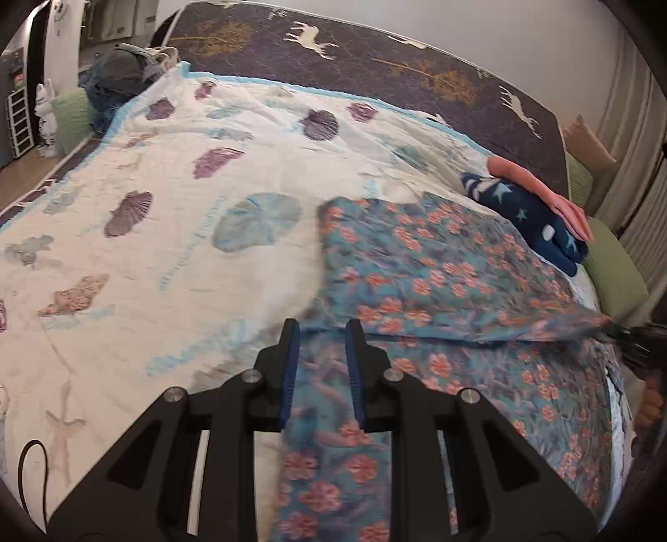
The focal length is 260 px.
- Let me know the depth of the folded navy star garment. Not visible? Then just say 'none'.
- 340 millimetres
- Compute the depth of point (129, 395) in camera coordinates.
- 133 millimetres
